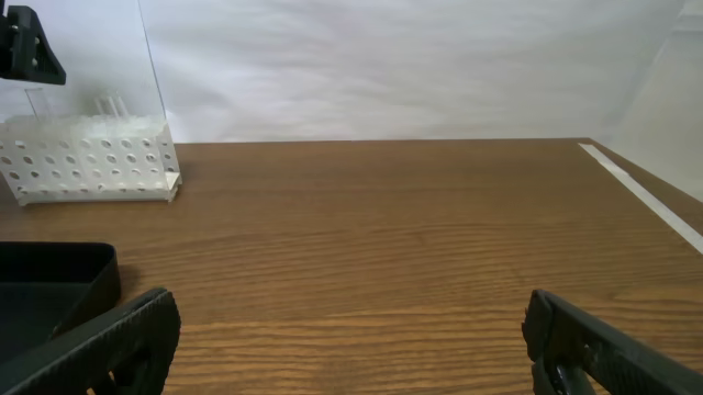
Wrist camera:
The remaining forward travel before the fingers are even with the black tray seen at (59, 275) is 17.5 cm.
The left/right gap between the gripper fingers and the black tray measures 26.8 cm to the left.
